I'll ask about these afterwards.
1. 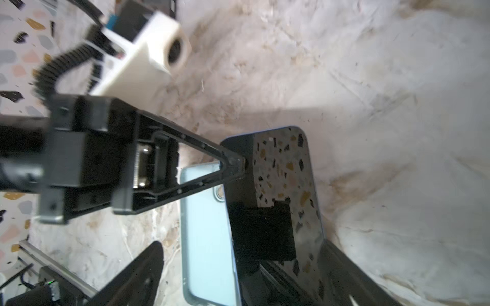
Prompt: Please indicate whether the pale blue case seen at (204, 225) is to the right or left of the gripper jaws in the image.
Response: left

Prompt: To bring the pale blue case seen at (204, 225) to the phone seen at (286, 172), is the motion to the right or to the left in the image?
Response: right

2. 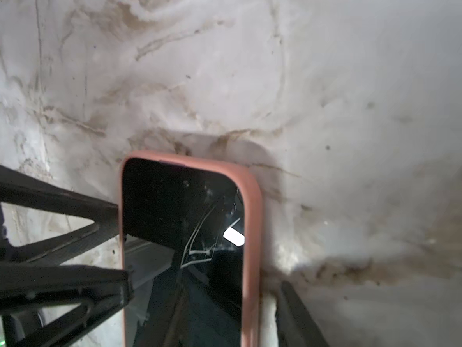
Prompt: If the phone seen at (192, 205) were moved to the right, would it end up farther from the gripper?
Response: no

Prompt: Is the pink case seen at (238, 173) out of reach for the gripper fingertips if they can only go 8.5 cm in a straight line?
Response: no

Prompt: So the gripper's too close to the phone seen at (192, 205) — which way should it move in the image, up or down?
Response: down

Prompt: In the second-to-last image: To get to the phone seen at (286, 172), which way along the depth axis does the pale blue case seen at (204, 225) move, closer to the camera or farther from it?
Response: closer

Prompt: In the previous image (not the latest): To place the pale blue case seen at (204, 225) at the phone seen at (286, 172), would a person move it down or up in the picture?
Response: up

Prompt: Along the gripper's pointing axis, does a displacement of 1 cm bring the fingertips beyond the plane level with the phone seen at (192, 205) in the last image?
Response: no

